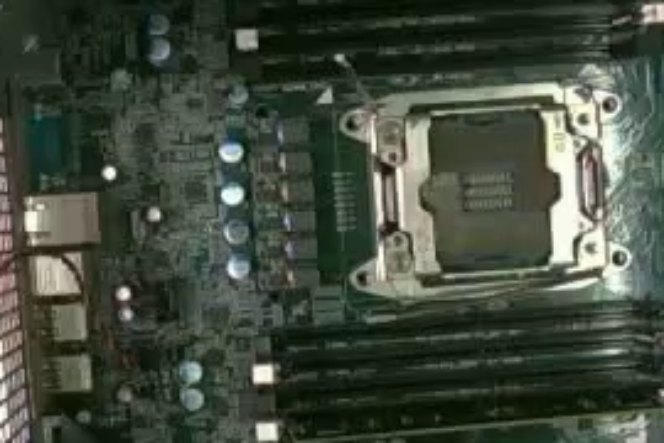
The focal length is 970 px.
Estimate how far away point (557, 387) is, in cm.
35.2
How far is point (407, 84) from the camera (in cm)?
35.0
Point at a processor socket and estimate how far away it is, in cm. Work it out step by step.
Pixel: (490, 188)
Endpoints: (375, 199), (603, 182)
Size in pixels = √((603 - 375)² + (199 - 182)²) = 229 px
Physical size ≈ 8.3 cm
Distance from the camera = focal length × physical size / size in pixels = 970 × 8.3 / 229 = 35.2 cm
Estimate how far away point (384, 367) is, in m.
0.351
